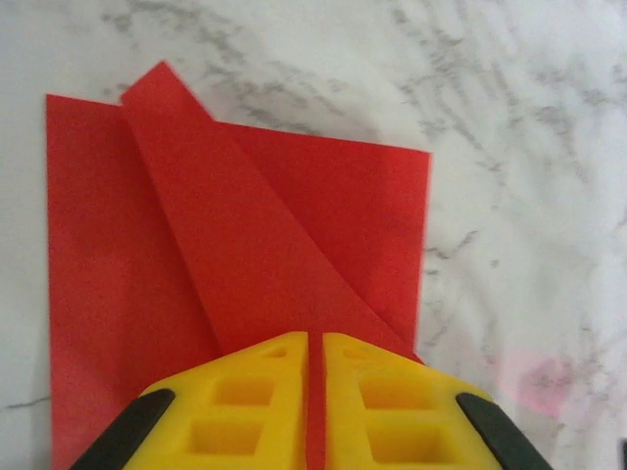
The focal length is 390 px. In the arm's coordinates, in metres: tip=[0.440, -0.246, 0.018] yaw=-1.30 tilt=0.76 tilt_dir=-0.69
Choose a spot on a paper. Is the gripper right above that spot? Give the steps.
Paper: pixel (294, 214)
Spot straight below the gripper: (305, 346)
Offset right in the picture ≈ -0.005 m
Offset up in the picture ≈ 0.035 m
Picture right, in the arm's axes = (cos(yaw), sin(yaw)) = (cos(-1.30), sin(-1.30)) = (0.267, -0.964)
Picture up, in the arm's axes = (-sin(yaw), cos(yaw)) = (0.964, 0.267)
Move = offset right * picture right + offset up * picture up = -0.005 * (0.267, -0.964) + 0.035 * (0.964, 0.267) = (0.032, 0.014) m
Goal = tip + move = (0.440, -0.246) + (0.032, 0.014) = (0.472, -0.232) m
Distance to move = sqrt(0.032^2 + 0.014^2) = 0.035 m
Lined up (within 0.02 m)? 0.035 >= 0.02, so no
